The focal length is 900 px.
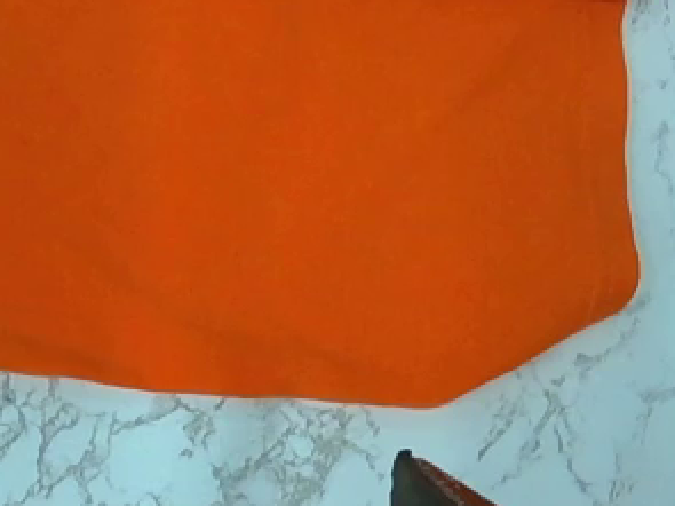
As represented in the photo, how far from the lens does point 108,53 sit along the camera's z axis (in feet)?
1.113

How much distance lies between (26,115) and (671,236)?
0.811 feet

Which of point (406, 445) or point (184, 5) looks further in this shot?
point (184, 5)

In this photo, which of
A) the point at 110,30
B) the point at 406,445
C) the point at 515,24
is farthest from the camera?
the point at 515,24

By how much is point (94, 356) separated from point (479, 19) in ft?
0.650

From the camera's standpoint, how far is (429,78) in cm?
36.0

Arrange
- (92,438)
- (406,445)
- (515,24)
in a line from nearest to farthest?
1. (92,438)
2. (406,445)
3. (515,24)

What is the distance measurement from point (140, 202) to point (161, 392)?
0.070m

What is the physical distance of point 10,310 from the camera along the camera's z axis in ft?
0.989

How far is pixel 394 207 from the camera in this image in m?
0.340

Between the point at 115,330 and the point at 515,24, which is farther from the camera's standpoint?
the point at 515,24

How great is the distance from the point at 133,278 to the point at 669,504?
0.207m

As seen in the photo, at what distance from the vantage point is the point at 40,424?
294 mm

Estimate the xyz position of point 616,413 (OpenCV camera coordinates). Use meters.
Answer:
(0.100, 0.059, 0.338)

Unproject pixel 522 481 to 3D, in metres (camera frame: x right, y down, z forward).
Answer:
(0.065, 0.081, 0.323)

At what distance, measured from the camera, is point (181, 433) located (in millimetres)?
303

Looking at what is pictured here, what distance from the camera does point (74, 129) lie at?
0.327 m

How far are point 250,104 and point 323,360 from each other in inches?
3.98

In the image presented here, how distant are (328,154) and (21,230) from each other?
0.116 metres

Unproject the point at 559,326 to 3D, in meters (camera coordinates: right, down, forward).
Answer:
(0.077, 0.027, 0.332)

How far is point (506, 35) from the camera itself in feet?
1.221

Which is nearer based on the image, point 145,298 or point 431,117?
point 145,298

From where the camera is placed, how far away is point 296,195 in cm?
33.5
